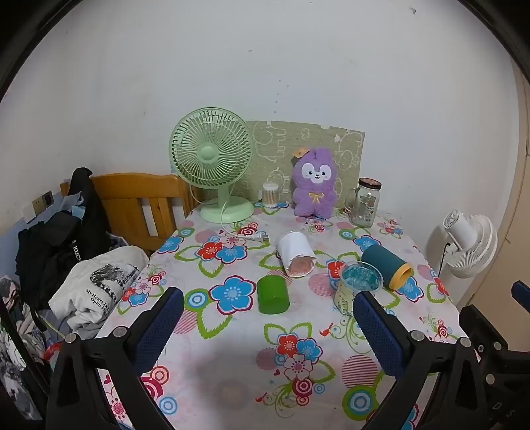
[request] Ignore everything else; how wide is the green cup?
(A) 5cm
(B) 10cm
[reply] (A)
[request] I'd like the distance from the camera to the green cup.
(A) 30cm
(B) 43cm
(C) 63cm
[reply] (A)
